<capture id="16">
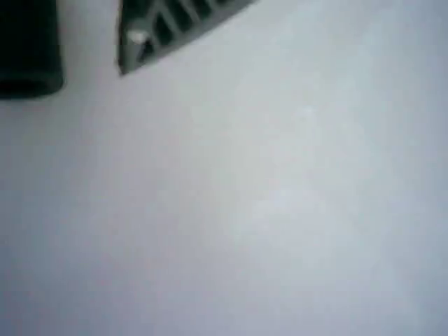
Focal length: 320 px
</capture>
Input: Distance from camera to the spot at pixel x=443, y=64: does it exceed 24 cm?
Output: No
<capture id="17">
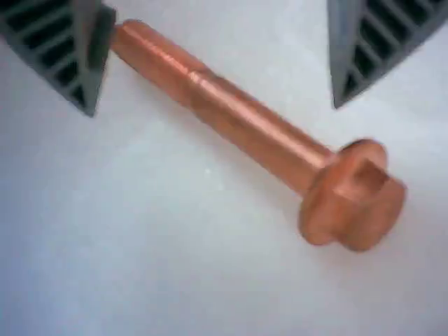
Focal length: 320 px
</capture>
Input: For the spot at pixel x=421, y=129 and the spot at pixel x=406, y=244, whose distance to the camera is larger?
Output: The spot at pixel x=406, y=244
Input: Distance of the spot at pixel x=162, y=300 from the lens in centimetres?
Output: Approximately 18.4 cm
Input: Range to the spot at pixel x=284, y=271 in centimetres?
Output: Approximately 18.3 cm
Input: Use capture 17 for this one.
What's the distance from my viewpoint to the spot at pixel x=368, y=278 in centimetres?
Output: Approximately 19.0 cm
